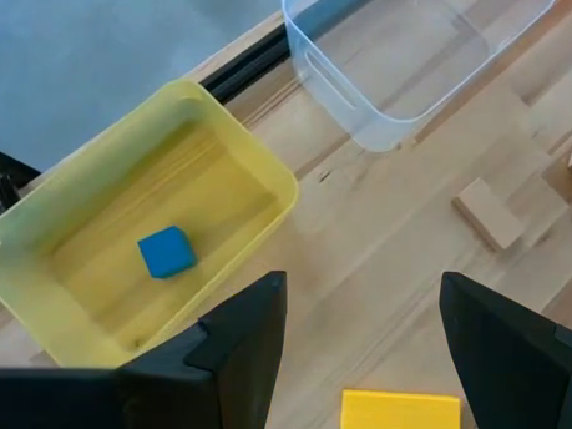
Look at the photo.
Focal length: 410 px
Gripper's trailing side when heading for the blue cube seen at (166,251), camera view: right or left? Right.
If you cut out the pale block seen at (479,205) and the yellow block seen at (379,413) and pasted them in a row keeping their left-to-right order, which would be leftmost, the pale block seen at (479,205) or the yellow block seen at (379,413)? The yellow block.
Turning the picture a quarter turn counterclockwise, is the blue cube seen at (166,251) then above or below the yellow block seen at (379,413)? Below.
Turn the image upside down: which of the blue cube seen at (166,251) or the yellow block seen at (379,413) would now appear lower? The blue cube.
In a NumPy image array indexed as img[row, col] with row 0 at the top, is the row index of the pale block seen at (479,205) smaller than that of the yellow block seen at (379,413)? Yes.
